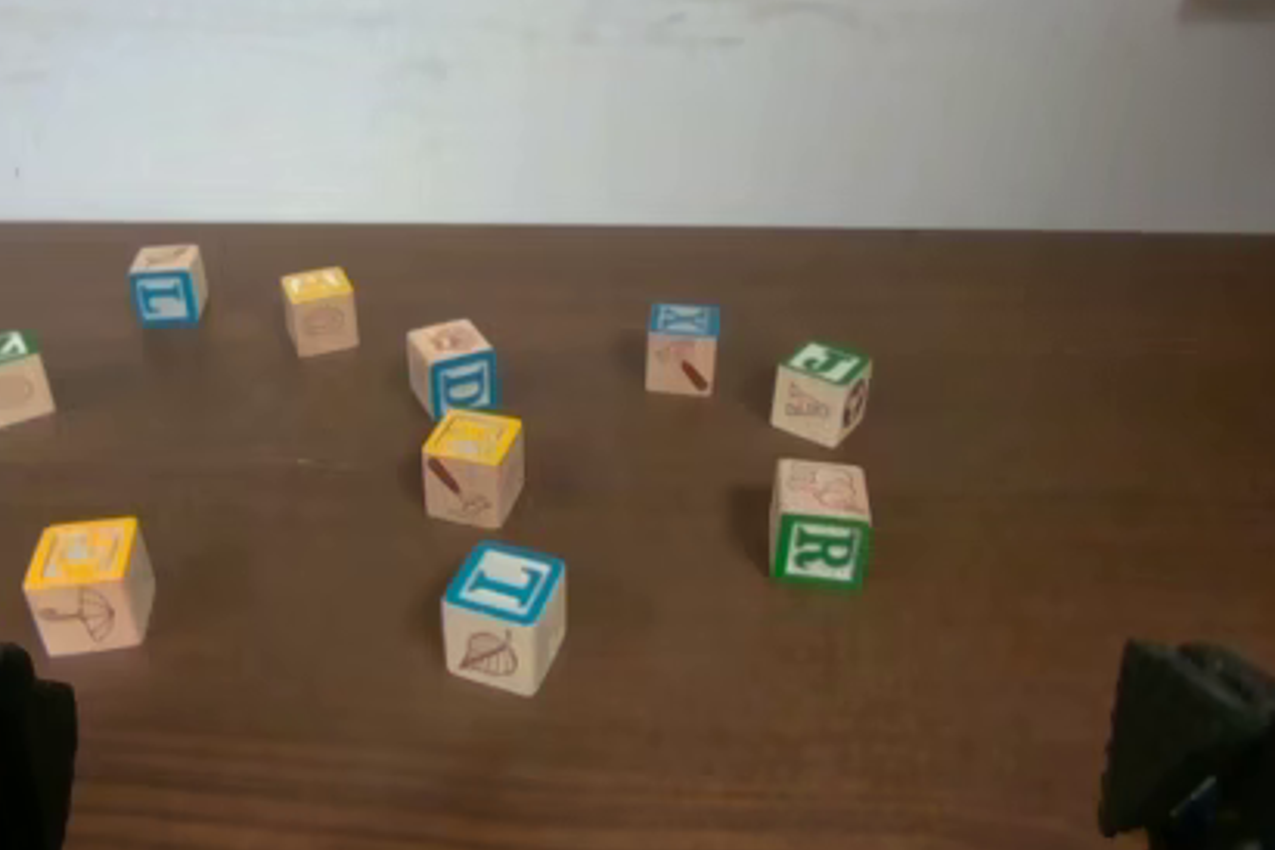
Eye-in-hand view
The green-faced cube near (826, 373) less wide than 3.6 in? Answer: Yes
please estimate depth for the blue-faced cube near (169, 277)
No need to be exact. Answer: 51 cm
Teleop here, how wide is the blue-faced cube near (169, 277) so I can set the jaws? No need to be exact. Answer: 4 cm
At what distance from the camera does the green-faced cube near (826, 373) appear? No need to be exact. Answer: 42 cm
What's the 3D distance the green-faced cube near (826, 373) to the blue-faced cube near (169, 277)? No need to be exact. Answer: 32 cm
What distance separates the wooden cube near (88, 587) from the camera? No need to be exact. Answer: 31 cm
